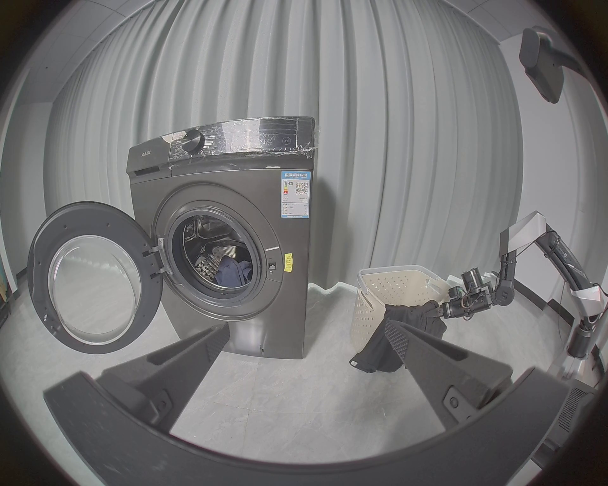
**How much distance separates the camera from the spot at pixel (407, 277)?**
28 in

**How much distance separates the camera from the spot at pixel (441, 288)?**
22 in

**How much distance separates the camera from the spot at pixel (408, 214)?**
38 in

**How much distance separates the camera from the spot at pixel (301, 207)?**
15 in

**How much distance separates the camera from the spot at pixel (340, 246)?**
40 in

